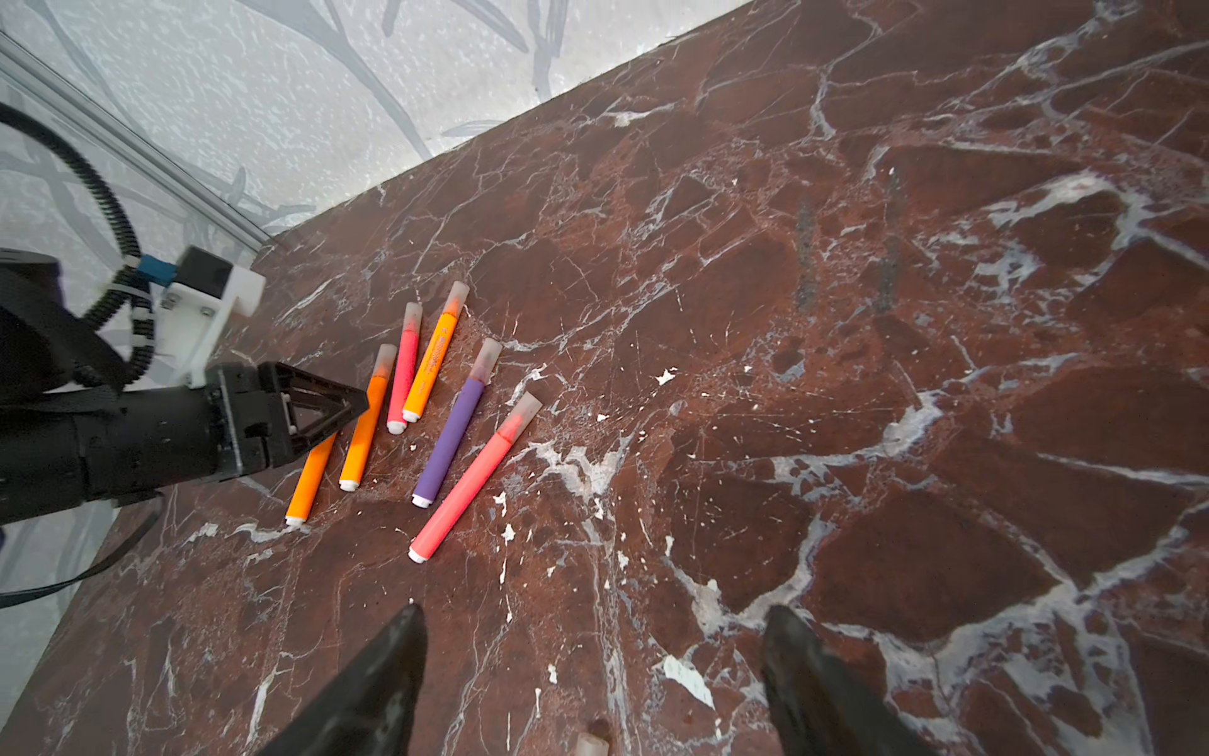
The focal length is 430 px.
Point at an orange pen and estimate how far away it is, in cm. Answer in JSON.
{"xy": [367, 423], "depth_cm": 37.5}
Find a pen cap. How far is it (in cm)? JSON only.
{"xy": [485, 363], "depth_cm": 35.0}
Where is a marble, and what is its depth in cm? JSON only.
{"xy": [828, 258], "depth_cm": 27.1}
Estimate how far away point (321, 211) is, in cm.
73.5
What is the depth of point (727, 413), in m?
0.26
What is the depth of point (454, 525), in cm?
30.1
